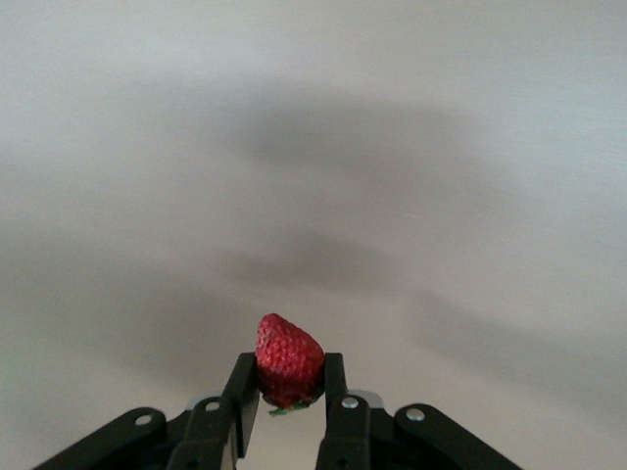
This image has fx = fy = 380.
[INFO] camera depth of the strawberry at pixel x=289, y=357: 0.14 meters.
